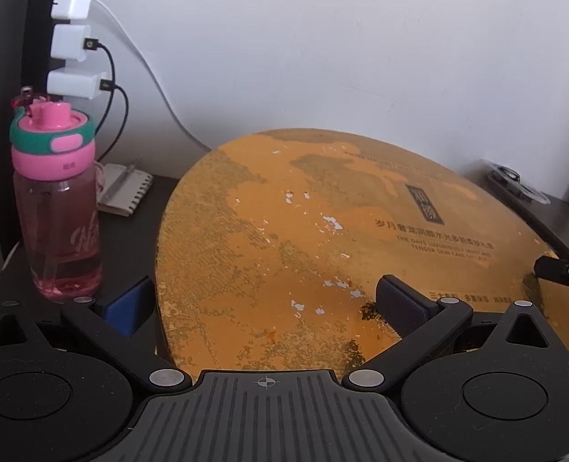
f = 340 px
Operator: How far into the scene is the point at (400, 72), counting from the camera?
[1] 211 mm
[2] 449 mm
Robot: [2] 449 mm
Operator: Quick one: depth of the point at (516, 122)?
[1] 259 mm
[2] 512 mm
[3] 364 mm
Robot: [2] 512 mm
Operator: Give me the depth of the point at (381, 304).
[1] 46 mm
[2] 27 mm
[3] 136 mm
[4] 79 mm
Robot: [3] 136 mm
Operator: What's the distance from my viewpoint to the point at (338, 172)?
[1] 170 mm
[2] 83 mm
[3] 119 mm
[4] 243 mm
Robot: [4] 243 mm
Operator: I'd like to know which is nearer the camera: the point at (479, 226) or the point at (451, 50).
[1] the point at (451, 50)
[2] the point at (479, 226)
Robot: [2] the point at (479, 226)
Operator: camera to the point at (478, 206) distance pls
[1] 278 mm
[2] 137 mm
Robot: [1] 278 mm
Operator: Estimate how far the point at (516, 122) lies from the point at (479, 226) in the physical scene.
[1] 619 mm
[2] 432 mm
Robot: [2] 432 mm
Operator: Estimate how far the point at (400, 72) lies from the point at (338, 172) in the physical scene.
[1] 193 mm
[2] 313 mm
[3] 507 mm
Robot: [2] 313 mm
